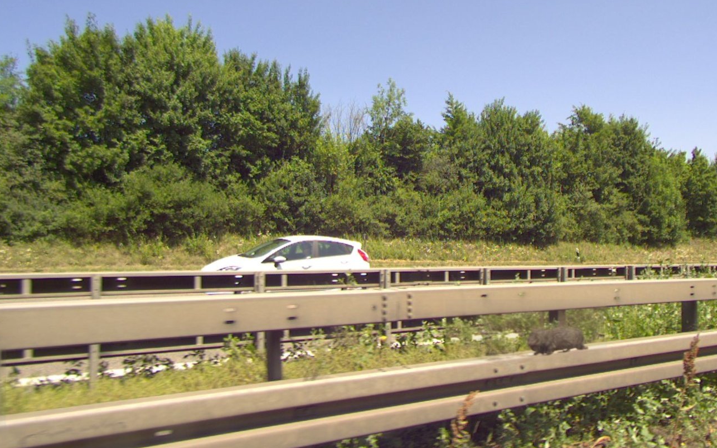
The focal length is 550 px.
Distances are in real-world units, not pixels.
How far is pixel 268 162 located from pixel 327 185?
3.74m

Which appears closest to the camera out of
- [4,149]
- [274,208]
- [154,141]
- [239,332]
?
[239,332]

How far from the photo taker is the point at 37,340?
2.33 metres

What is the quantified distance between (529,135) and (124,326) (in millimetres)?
36861

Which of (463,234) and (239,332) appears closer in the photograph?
(239,332)

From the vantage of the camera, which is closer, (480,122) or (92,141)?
(92,141)

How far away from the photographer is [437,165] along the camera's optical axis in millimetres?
34565

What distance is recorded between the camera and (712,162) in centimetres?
5237

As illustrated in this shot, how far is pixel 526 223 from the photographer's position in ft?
117

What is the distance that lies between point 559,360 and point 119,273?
3.47m

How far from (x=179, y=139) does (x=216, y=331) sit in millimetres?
25528

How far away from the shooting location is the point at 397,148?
111 ft

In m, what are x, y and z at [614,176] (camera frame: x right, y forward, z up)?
(18.98, 40.32, 3.34)

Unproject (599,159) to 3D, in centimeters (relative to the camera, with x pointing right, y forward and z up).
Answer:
(1836, 4149, 470)

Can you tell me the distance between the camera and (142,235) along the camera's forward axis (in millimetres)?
24785

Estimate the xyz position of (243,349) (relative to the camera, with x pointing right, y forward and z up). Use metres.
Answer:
(-0.64, 3.05, -0.67)

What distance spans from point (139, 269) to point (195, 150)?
23.5 m

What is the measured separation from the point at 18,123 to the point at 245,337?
2596 centimetres

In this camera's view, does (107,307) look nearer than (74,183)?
Yes

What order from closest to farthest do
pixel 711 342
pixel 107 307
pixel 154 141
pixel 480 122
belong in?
pixel 107 307 → pixel 711 342 → pixel 154 141 → pixel 480 122

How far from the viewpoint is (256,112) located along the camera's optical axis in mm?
29021

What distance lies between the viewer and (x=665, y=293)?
14.8 ft

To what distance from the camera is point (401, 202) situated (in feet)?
105
